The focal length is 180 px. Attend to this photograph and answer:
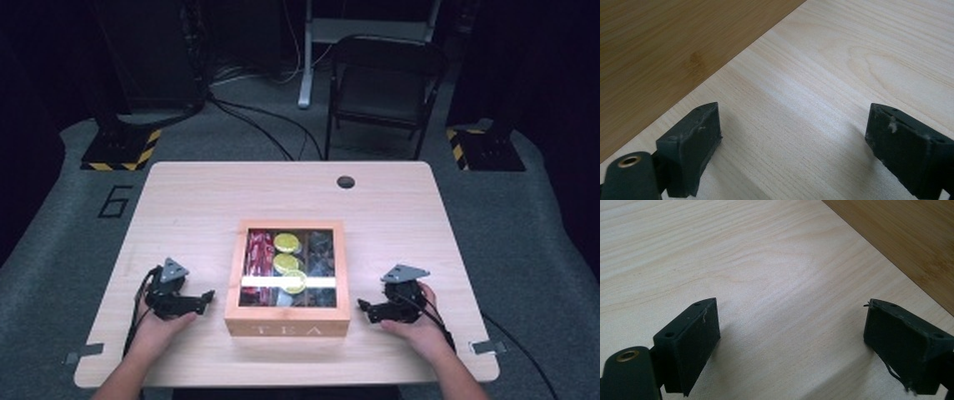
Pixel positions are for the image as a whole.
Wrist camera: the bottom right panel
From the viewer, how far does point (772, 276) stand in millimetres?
120

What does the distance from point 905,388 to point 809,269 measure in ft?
0.27

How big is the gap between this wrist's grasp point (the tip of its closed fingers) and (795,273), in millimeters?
26

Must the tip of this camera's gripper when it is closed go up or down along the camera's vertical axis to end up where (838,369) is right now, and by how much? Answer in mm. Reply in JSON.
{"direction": "down", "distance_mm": 28}

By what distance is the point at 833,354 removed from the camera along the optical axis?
0.10 m

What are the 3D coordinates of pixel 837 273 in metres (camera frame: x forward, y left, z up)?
(0.121, -0.040, 0.018)

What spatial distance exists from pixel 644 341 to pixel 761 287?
0.238 ft

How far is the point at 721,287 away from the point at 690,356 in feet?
0.19

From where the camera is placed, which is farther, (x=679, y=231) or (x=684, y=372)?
(x=679, y=231)

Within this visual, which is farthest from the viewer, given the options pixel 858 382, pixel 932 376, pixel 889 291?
pixel 889 291

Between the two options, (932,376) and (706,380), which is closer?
(932,376)

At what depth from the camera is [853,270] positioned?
0.12 metres

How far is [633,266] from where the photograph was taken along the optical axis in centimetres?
12.5

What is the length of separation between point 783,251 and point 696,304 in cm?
7.2

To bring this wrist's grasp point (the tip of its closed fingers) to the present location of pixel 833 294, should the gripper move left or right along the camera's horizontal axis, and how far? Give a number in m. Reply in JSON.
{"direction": "right", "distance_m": 0.026}

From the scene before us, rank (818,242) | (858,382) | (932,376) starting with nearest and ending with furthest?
(932,376) → (858,382) → (818,242)

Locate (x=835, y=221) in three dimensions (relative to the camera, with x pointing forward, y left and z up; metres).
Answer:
(0.144, -0.047, 0.063)

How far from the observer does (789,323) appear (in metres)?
0.10

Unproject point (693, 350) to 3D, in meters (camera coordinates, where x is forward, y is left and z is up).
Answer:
(0.069, 0.032, -0.019)

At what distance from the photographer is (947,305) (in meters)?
0.10

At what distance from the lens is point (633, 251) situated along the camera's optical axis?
0.13m

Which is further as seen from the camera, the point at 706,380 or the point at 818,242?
the point at 818,242

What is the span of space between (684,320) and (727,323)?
0.04 meters

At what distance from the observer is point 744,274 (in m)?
0.12

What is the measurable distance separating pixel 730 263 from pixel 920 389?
11.8cm

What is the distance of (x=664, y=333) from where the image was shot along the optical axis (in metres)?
0.06

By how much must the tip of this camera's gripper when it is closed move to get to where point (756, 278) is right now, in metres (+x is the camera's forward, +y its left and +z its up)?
(0.006, 0.023, 0.021)
